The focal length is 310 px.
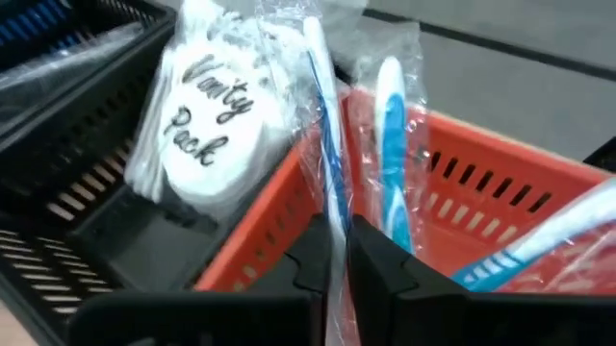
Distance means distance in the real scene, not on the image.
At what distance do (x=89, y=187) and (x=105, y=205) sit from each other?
0.042 feet

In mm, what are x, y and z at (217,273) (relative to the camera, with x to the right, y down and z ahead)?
(-28, 31, 96)

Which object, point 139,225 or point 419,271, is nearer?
point 419,271

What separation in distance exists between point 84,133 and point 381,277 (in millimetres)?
161

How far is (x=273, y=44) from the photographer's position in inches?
5.49

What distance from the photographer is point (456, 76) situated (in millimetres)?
1413

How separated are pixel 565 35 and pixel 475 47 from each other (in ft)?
1.511

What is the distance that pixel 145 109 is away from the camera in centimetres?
17.2

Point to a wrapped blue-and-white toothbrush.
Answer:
[322,106]

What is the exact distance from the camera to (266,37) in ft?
0.464

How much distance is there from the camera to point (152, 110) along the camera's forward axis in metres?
0.158

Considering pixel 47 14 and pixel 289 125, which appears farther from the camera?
pixel 47 14

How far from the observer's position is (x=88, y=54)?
7.76 inches

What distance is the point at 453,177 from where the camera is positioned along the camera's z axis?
5.24 inches

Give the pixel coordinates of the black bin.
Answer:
(115, 240)

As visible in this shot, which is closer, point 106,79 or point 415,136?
point 415,136

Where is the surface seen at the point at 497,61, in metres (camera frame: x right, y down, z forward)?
(0.888, -0.531, 1.454)

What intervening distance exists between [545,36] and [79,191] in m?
2.008

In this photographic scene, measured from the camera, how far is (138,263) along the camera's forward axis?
156 millimetres
